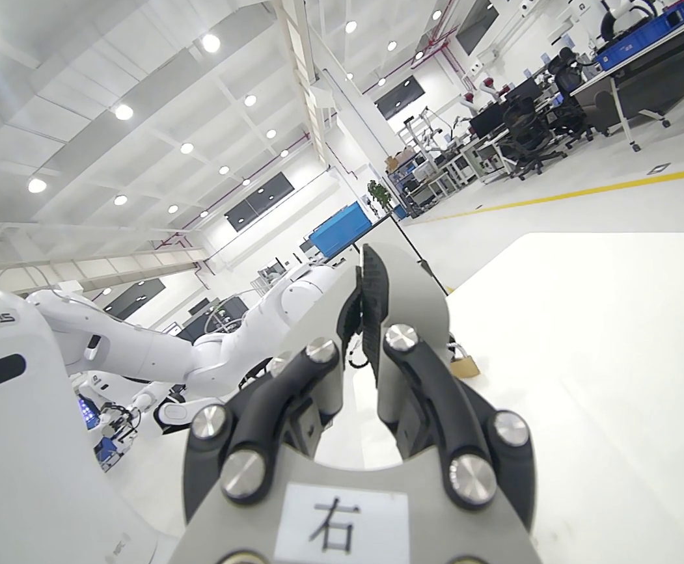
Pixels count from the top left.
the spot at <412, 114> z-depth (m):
6.8
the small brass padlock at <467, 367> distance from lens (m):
0.5
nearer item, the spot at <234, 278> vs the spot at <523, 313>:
spot at <523, 313>
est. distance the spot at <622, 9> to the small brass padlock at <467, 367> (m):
4.1
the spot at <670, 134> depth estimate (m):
2.2
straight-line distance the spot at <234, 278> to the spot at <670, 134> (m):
6.6
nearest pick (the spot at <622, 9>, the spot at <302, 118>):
spot at <622, 9>
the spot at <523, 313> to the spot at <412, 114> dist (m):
7.5
